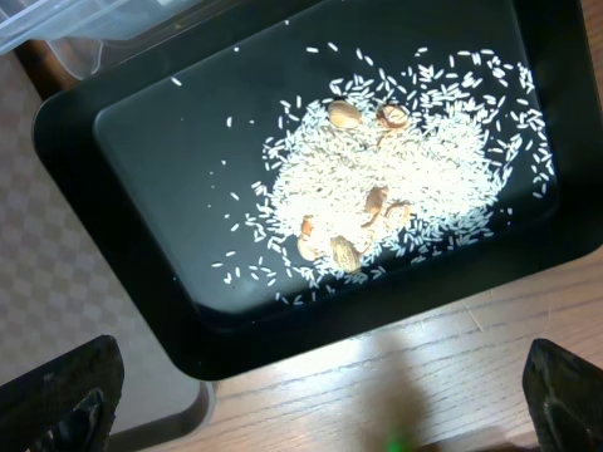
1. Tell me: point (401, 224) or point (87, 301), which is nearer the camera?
Going with point (401, 224).
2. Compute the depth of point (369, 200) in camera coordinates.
Looks like 24.7 centimetres.
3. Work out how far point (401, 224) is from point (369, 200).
My estimate is 2.6 centimetres.
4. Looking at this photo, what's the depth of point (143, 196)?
Estimated at 26.2 centimetres.
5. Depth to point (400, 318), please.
About 23.7 centimetres.
